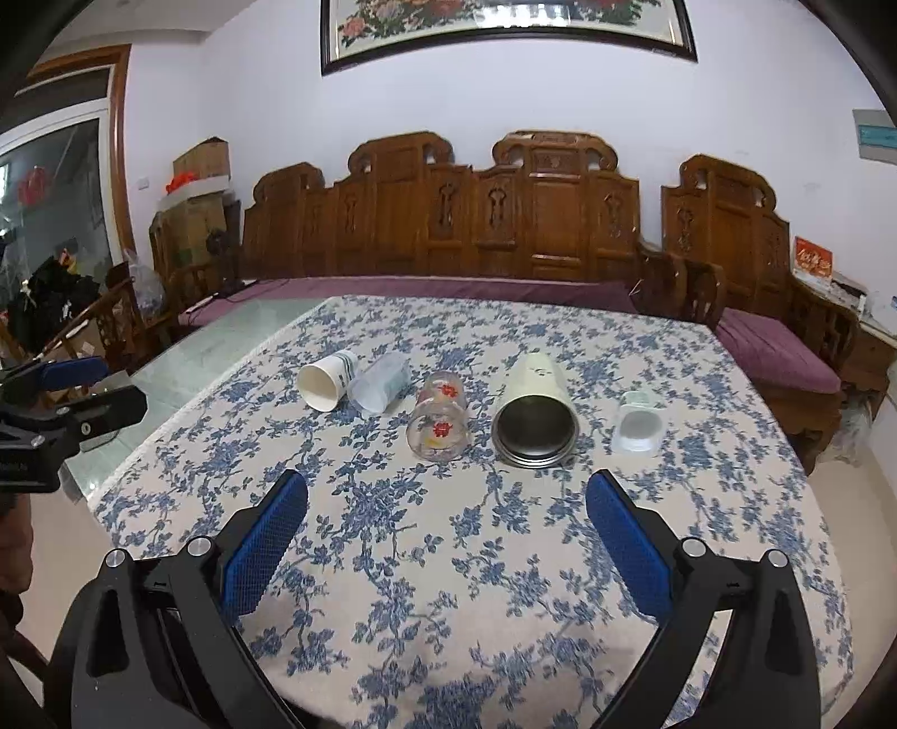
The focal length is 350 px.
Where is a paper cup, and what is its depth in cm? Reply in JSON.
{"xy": [325, 381], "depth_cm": 44.8}
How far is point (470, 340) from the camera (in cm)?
63.3
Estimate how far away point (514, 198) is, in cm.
128.0
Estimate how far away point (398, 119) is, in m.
1.273
